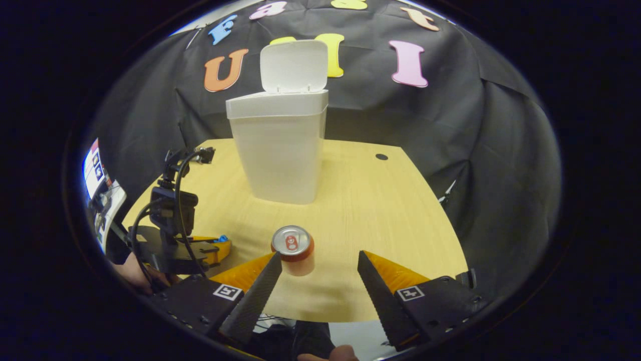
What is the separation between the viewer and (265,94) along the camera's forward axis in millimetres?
359

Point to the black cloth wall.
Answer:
[475,151]

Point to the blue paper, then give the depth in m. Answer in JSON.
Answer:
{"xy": [223, 238], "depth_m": 0.256}

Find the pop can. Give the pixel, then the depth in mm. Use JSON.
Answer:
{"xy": [293, 255], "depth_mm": 188}

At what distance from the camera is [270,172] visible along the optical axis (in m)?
0.344

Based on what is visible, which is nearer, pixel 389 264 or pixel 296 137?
pixel 389 264

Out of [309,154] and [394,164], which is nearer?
[309,154]

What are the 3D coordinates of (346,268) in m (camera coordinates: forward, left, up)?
(0.267, -0.047, -0.177)

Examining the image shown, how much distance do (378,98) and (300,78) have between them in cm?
38.7

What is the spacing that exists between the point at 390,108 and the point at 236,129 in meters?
0.623

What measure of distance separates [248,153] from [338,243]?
289mm

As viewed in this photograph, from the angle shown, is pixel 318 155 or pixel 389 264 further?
pixel 318 155

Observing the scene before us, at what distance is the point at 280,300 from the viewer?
0.676 feet

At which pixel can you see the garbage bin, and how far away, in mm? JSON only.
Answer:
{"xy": [280, 151], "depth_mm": 302}

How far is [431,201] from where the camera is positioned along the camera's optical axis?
16.30 inches

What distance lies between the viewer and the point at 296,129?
0.876 ft

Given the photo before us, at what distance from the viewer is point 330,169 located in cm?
53.5

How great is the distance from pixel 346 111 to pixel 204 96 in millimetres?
838

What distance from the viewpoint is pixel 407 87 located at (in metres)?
0.473

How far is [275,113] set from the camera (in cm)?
24.1

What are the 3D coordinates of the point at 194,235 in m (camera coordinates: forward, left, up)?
(0.287, 0.323, -0.139)
